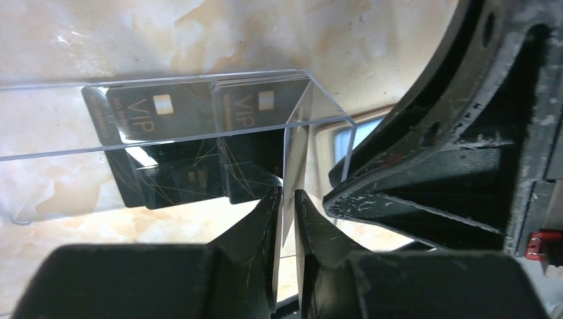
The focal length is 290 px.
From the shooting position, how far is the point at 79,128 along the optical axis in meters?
0.158

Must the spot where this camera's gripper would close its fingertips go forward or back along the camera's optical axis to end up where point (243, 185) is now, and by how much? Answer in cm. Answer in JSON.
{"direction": "forward", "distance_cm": 5.2}

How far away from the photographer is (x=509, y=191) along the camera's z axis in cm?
9.1

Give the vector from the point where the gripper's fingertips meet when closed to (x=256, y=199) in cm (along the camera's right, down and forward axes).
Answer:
(-2.2, 1.0, 6.3)

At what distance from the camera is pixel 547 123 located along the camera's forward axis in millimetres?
68

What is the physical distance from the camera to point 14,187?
169 mm

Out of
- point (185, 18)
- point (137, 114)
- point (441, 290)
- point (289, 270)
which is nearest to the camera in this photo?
point (441, 290)

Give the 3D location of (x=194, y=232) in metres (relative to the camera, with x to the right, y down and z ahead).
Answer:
(-0.074, 0.059, 0.231)

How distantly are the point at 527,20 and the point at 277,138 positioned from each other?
139 millimetres

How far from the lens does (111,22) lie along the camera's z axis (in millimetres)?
132

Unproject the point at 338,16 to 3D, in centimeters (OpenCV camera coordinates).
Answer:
(2.9, -7.8, 15.7)

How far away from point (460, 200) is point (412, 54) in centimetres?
11.0

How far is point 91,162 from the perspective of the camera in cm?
17.1

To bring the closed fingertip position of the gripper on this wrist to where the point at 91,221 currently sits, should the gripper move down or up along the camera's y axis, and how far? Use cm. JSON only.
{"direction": "down", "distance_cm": 2.4}

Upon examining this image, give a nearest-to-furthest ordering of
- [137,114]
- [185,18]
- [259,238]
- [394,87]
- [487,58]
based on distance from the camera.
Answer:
1. [487,58]
2. [259,238]
3. [185,18]
4. [137,114]
5. [394,87]

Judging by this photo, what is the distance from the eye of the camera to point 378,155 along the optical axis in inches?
4.79

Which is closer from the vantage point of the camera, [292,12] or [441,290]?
[441,290]

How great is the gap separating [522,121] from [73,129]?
7.78 inches

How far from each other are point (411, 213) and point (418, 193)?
0.050ft

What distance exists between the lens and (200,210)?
21.8 cm

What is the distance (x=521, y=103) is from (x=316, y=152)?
14.5cm

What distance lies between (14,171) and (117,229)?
72mm

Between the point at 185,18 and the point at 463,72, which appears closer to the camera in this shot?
the point at 463,72

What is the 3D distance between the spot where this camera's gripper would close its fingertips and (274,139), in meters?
0.047

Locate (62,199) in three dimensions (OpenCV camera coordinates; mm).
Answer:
(-144, 25, 182)

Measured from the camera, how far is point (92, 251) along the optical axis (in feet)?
0.111
